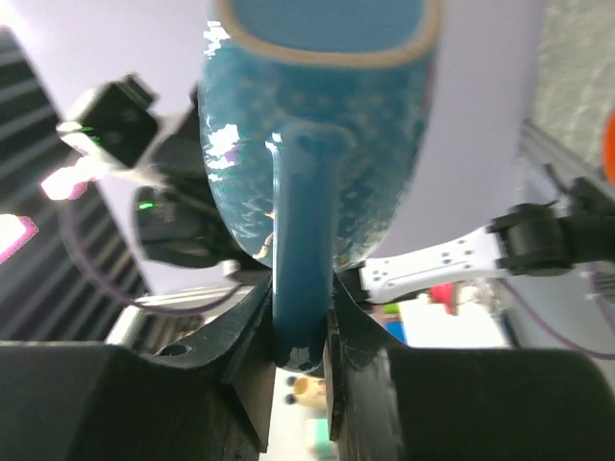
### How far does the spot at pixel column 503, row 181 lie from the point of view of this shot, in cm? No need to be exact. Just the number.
76

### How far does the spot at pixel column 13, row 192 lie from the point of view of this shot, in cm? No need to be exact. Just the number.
201

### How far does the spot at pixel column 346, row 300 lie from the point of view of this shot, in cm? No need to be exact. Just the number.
11

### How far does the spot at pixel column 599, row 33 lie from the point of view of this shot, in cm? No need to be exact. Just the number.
46

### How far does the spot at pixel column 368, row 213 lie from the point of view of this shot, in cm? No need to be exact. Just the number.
11

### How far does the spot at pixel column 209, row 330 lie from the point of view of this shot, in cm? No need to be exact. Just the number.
8

